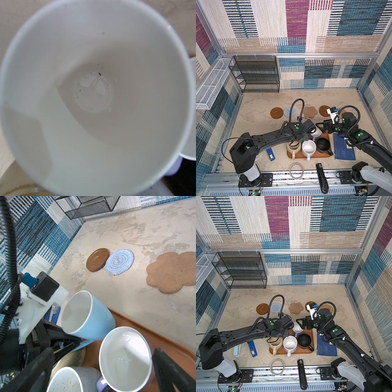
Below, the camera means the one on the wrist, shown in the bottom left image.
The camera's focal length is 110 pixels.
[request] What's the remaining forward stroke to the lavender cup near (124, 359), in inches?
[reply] 3.5 inches.
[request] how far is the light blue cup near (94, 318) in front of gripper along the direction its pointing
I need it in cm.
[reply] 9.4 centimeters.
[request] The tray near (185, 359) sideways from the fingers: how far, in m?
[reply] Right by 0.150 meters.
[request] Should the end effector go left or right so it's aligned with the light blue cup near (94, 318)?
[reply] Left.
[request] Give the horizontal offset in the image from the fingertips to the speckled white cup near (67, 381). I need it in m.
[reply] Left by 0.072 meters.
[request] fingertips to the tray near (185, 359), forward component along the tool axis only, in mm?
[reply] 63 millimeters.
